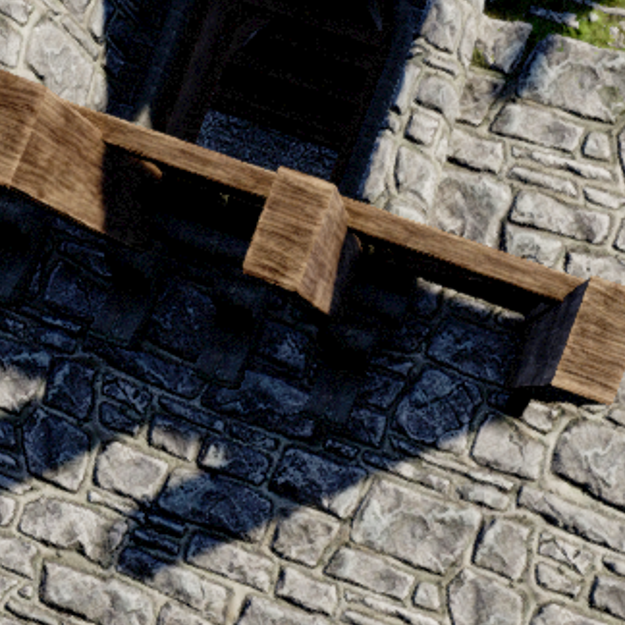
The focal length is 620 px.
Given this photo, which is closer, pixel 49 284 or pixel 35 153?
pixel 35 153

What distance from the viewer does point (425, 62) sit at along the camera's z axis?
15.2 ft

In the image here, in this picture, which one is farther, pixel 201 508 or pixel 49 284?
pixel 49 284

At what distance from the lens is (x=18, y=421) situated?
5076 millimetres

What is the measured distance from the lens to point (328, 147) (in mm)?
19246

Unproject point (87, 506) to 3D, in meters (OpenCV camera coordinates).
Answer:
(-1.74, 1.54, 4.88)

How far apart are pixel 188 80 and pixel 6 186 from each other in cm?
363

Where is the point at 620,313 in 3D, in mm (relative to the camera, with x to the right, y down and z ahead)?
(1383, 11, 2658)

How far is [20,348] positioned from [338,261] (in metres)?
2.96

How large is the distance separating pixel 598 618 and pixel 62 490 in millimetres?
4195

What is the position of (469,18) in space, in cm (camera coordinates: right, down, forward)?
(115, -207, 465)

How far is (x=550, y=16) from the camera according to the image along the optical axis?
4732 mm

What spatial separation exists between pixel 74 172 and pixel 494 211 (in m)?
2.81

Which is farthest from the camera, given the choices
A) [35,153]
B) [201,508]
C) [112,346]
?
[112,346]

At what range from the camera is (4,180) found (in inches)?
129

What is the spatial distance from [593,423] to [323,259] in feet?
8.15

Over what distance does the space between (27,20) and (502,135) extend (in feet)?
12.2

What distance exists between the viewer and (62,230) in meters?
5.22

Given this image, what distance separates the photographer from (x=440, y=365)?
452 centimetres

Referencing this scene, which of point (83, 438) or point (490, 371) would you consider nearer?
point (490, 371)

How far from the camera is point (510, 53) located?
15.6ft

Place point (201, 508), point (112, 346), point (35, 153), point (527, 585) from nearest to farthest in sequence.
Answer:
point (35, 153) < point (527, 585) < point (201, 508) < point (112, 346)

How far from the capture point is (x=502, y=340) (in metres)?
4.46
